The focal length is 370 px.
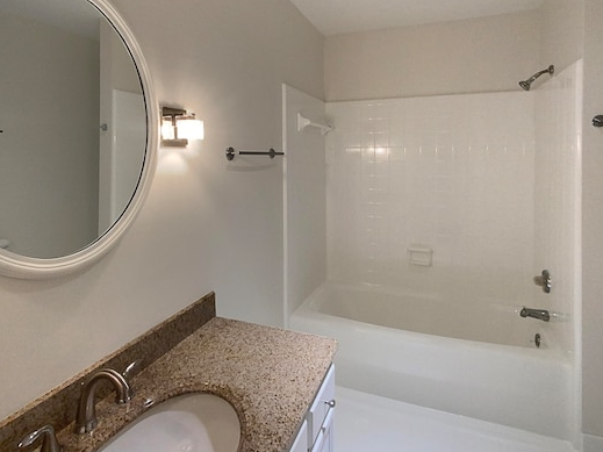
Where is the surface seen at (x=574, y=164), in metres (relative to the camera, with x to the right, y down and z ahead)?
(1.39, -0.32, 1.89)

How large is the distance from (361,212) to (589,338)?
1671mm

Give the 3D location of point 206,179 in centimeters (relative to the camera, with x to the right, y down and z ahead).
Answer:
(-41, -20, 155)

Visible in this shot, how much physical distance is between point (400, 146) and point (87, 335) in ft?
8.33

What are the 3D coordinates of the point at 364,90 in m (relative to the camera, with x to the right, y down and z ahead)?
(0.52, -1.13, 2.99)

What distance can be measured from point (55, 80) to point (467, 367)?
2.29 metres

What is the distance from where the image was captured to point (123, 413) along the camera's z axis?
3.25 feet

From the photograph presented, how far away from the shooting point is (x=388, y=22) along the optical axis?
9.01ft

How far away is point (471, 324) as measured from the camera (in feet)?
9.25

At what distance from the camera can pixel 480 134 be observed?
2732mm

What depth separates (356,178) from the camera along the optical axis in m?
3.08

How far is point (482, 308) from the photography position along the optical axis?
2803mm

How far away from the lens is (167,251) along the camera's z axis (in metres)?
1.35

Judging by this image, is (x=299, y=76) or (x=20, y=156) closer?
(x=20, y=156)

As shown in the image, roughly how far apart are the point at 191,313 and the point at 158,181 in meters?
0.53

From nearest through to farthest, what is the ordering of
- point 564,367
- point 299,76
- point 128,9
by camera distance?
point 128,9 < point 564,367 < point 299,76

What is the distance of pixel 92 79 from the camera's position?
1.03 m

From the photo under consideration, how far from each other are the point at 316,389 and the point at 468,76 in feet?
8.52

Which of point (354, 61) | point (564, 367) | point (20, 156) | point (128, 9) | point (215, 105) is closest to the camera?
point (20, 156)

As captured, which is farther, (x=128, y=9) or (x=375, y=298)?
(x=375, y=298)

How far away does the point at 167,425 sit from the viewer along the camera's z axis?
107 centimetres

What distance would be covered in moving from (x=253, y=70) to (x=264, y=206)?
2.41ft

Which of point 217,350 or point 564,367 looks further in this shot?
point 564,367
